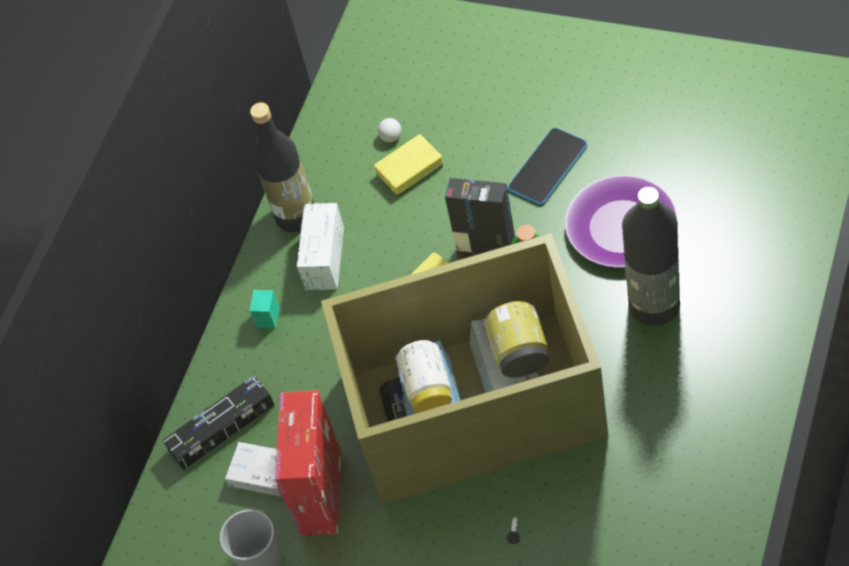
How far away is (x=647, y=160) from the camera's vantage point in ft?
10.270

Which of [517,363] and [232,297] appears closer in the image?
[517,363]

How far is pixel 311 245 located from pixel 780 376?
2.683ft

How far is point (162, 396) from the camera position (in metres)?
3.369

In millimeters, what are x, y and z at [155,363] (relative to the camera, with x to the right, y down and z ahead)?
(-504, 150, 3310)

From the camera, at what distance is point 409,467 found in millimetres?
2759

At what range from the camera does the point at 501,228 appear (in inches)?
116.75

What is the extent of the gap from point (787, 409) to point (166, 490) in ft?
3.326

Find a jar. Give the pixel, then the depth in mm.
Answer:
[424,376], 2734 mm

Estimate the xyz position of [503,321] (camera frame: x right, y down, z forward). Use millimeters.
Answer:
(125, 61, 2800)

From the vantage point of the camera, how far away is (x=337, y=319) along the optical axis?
9.267 feet

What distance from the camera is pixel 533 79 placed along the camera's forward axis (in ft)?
10.719

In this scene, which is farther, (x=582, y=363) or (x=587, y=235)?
(x=587, y=235)

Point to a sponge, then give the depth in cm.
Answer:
[409,165], 315.7 cm

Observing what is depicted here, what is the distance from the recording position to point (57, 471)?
301.1cm

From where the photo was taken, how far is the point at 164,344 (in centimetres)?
333.2

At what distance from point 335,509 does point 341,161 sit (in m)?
0.715

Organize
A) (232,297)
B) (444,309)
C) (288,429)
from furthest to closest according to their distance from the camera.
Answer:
(232,297)
(444,309)
(288,429)

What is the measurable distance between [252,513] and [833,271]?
97.9cm
